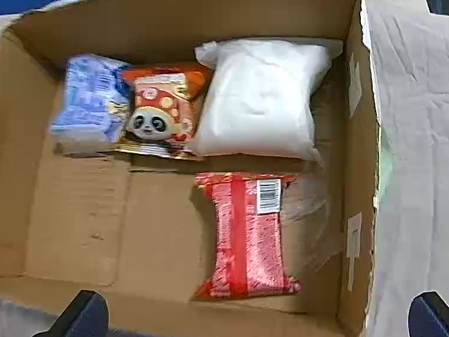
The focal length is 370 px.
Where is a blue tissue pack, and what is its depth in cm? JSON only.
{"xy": [88, 107], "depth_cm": 32.0}
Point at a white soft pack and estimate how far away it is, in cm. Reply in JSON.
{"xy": [259, 96], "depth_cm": 27.1}
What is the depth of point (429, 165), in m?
0.307
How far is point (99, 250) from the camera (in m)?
0.319
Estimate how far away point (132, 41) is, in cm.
32.0
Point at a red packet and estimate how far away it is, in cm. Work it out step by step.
Position in the image: (248, 237)
Opposite edges: (244, 174), (246, 299)
Size in pixels = sqrt((246 - 244)^2 + (299 - 174)^2) = 125 px
Physical size ≈ 9.8 cm
Distance from the camera = focal length * physical size / size in pixels = 370 * 9.8 / 125 = 29.0 cm
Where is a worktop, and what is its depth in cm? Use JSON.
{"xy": [437, 118], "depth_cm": 31.4}
